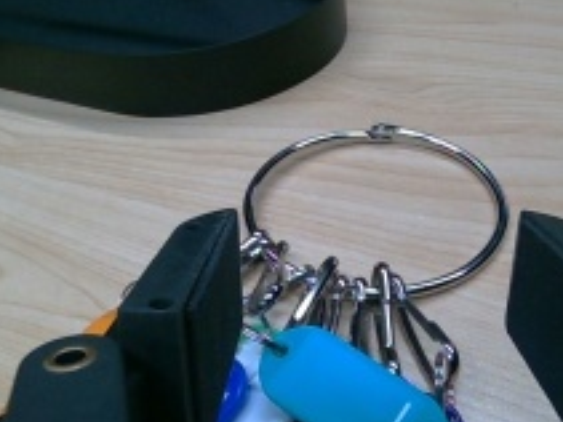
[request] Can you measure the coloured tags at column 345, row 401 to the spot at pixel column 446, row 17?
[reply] approx. 243 millimetres
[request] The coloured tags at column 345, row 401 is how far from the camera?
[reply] approx. 126 millimetres
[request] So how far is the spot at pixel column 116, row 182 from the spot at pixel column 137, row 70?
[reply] approx. 51 millimetres
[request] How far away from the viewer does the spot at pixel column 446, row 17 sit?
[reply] approx. 306 millimetres
